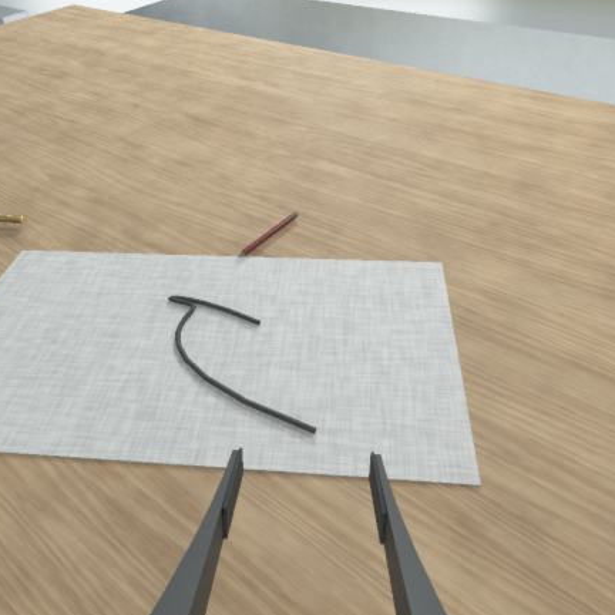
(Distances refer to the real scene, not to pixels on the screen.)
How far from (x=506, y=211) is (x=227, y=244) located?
35.0 centimetres

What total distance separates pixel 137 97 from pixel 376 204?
561 mm

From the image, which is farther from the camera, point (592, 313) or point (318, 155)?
point (318, 155)

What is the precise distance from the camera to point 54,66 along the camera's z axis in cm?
97.3

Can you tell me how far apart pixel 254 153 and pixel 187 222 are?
187 millimetres

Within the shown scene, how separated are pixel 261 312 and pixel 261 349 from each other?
0.154ft

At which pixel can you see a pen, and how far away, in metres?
[268, 235], 0.524 metres

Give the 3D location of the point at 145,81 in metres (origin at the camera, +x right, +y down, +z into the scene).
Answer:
(-0.328, -0.460, 0.889)

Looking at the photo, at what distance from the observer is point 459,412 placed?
366mm

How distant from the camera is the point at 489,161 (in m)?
0.630

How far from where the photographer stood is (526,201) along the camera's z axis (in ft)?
1.840

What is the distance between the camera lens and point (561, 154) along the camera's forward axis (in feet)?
2.082

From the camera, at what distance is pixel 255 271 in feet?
1.613

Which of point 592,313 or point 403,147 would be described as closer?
point 592,313

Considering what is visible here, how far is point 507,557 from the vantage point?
296mm

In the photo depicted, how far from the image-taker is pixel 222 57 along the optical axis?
0.968 meters

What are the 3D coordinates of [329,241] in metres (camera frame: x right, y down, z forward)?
(0.027, -0.080, 0.524)

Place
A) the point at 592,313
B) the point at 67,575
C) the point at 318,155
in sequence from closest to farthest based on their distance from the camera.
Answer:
the point at 67,575, the point at 592,313, the point at 318,155
